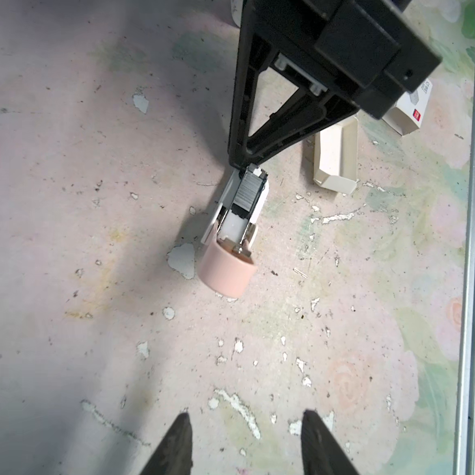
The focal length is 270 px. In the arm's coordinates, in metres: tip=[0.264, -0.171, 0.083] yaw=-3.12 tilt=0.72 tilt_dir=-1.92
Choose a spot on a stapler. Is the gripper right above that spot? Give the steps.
Stapler: pixel (226, 270)
Going straight down, the gripper lands at: (204, 382)
Offset right in the image ≈ -0.005 m (measured parallel to the ground, though from here the point appears right of the landing spot)
Offset up in the image ≈ 0.050 m
Image right, in the arm's axes = (cos(yaw), sin(yaw)) = (cos(-3.12), sin(-3.12)) = (-1.000, -0.022)
Image up, in the arm's axes = (-sin(yaw), cos(yaw)) = (0.022, -1.000)
Move = offset right × image right + offset up × image up = -0.005 × (-1.000, -0.022) + 0.050 × (0.022, -1.000) = (0.006, -0.050) m
New position = tip + move = (0.264, -0.171) + (0.006, -0.050) = (0.270, -0.221) m
Length of the move = √(0.006² + (-0.050)²) = 0.050 m
Lined up (within 0.02 m)? 0.050 ≥ 0.02, so no
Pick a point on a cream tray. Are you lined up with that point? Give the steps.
Cream tray: pixel (336, 160)
Going straight down, the gripper lands at: (204, 382)
Offset right in the image ≈ 0.104 m
Offset up in the image ≈ 0.154 m
Image right, in the arm's axes = (cos(yaw), sin(yaw)) = (cos(-3.12), sin(-3.12)) = (-1.000, -0.022)
Image up, in the arm's axes = (-sin(yaw), cos(yaw)) = (0.022, -1.000)
Move = offset right × image right + offset up × image up = 0.104 × (-1.000, -0.022) + 0.154 × (0.022, -1.000) = (-0.101, -0.156) m
New position = tip + move = (0.264, -0.171) + (-0.101, -0.156) = (0.163, -0.327) m
Length of the move = √((-0.101)² + (-0.156)²) = 0.186 m
Lined up (within 0.02 m)? 0.186 ≥ 0.02, so no
